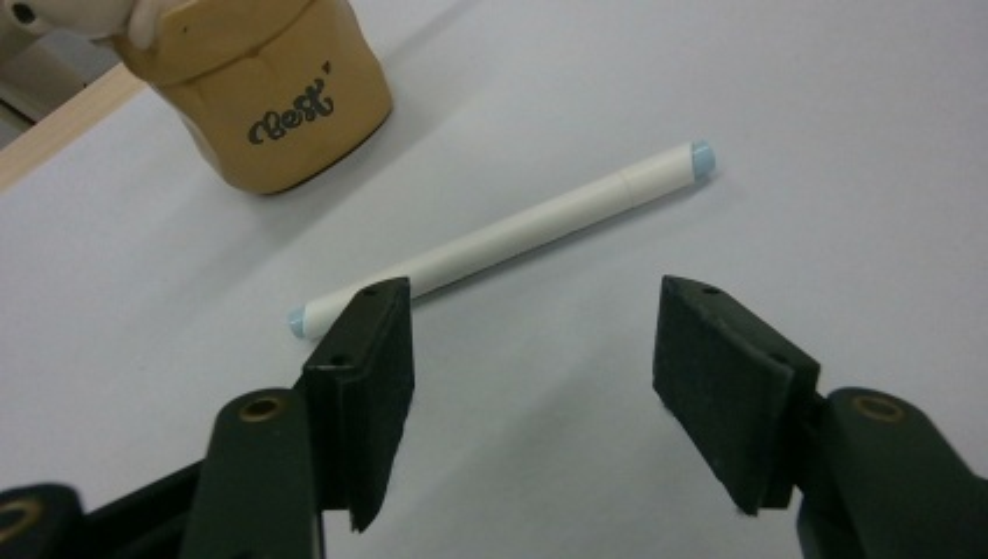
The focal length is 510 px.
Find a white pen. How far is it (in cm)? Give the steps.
Position in the image: (681, 166)
Opposite edges: (293, 326), (711, 154)
Apparent span = √((711 - 293)² + (326 - 154)²) = 452 px
True span ≈ 14.3 cm
Depth = focal length × true span / apparent span = 510 × 14.3 / 452 = 16.1 cm
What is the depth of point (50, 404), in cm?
19.1
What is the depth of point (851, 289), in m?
0.134
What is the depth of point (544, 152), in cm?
18.3
